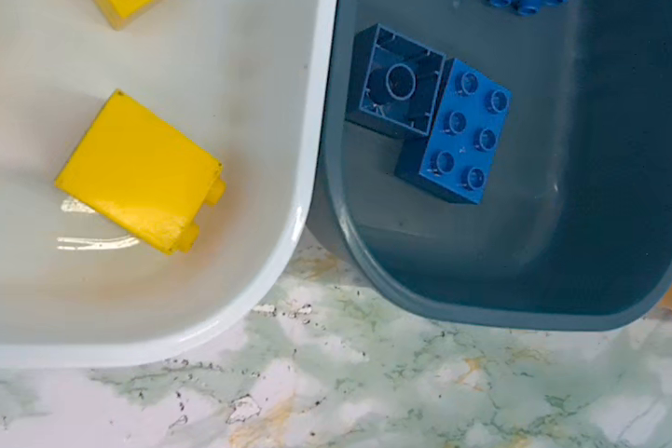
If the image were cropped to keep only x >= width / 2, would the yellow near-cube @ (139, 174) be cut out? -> yes
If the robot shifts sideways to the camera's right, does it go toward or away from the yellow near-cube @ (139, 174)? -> away from
